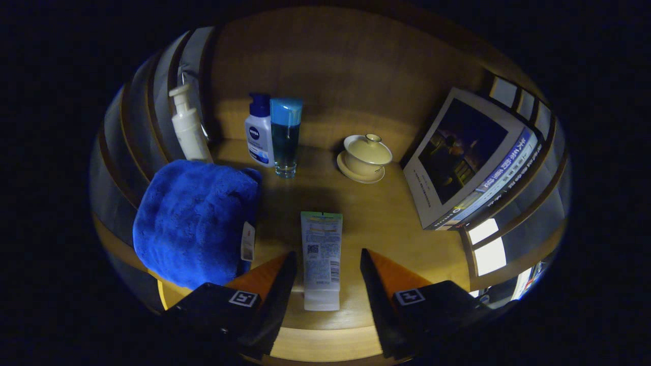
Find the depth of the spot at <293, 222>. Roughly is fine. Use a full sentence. The camera sees the spot at <293, 222> at a depth of 23cm.
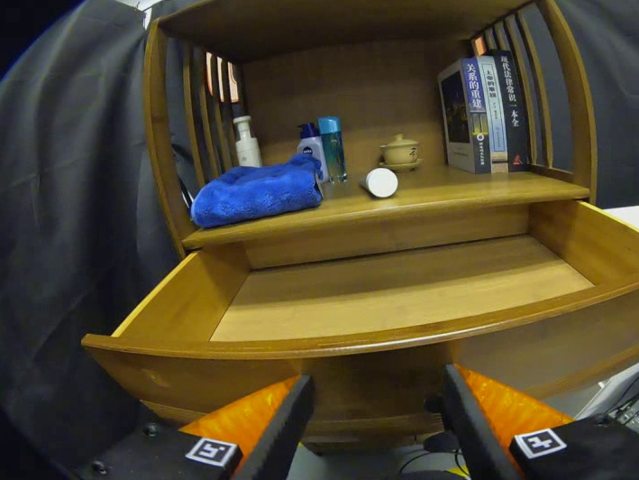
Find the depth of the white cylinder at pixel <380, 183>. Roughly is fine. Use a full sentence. The camera sees the white cylinder at pixel <380, 183> at a depth of 37cm.
